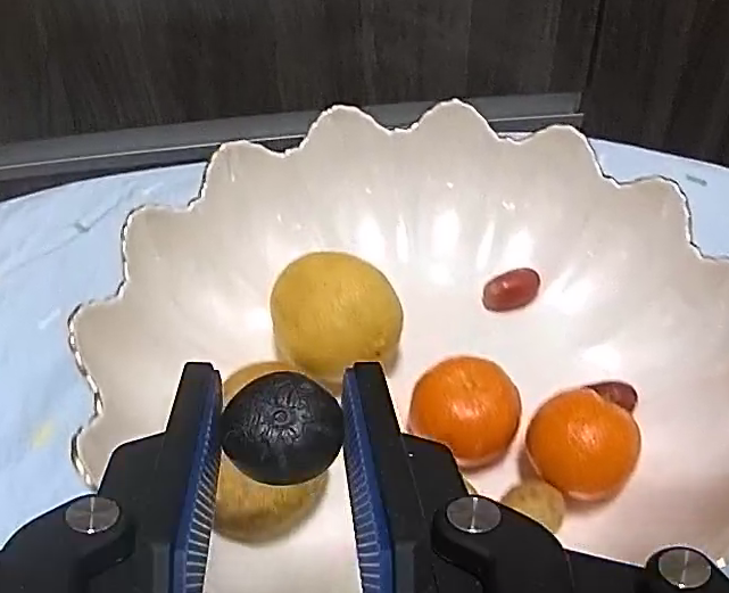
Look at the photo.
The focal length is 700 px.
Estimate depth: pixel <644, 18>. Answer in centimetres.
~53.6 cm
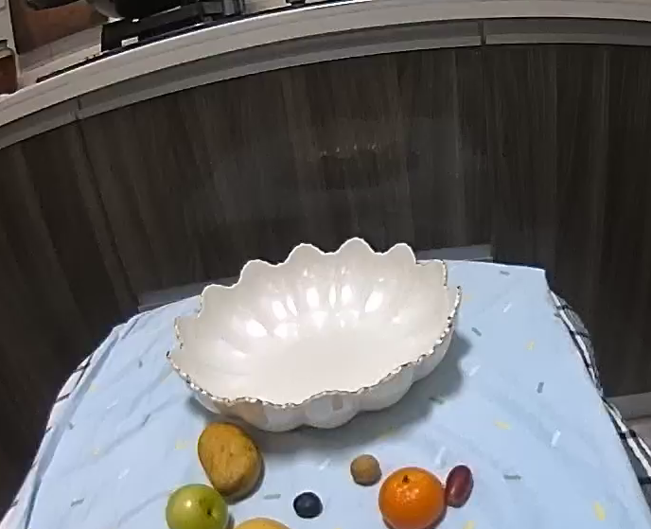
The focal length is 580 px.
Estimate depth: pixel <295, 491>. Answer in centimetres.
~43.2 cm
